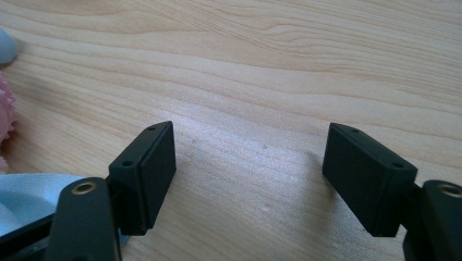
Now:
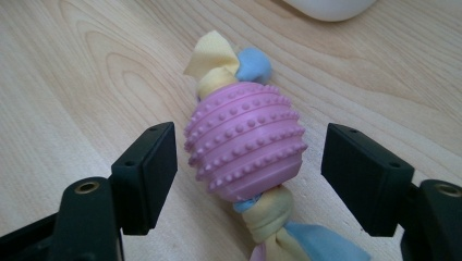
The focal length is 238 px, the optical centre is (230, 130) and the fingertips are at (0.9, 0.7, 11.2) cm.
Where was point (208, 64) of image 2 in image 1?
out of view
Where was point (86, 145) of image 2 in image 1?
out of view
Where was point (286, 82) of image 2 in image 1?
[43, 50]
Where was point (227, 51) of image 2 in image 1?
out of view
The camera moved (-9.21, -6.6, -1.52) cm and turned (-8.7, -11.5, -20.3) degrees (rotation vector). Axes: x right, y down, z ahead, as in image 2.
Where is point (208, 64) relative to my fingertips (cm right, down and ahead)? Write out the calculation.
Same point in image 1: out of view, so can't triangulate
Depth by eye ≈ 12.7 cm
Right of the camera = (x - centre x) · depth / focal length = (208 - 230) · 12.7 / 238 = -1.2 cm
Down from the camera = (y - centre y) · depth / focal length = (64 - 130) · 12.7 / 238 = -3.5 cm
Offset = (right, down, depth) - fingertips = (-1.2, -3.5, 12.7) - (0.9, 0.7, 11.2) = (-2.1, -4.2, 1.5) cm
Between the fingers? no
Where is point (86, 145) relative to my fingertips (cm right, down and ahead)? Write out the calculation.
Same point in image 1: out of view, so can't triangulate
Depth by eye ≈ 14.9 cm
Right of the camera = (x - centre x) · depth / focal length = (86 - 230) · 14.9 / 238 = -9.0 cm
Down from the camera = (y - centre y) · depth / focal length = (145 - 130) · 14.9 / 238 = 0.9 cm
Offset = (right, down, depth) - fingertips = (-9.0, 0.9, 14.9) - (0.9, 0.7, 11.2) = (-9.9, 0.2, 3.7) cm
Between the fingers? no
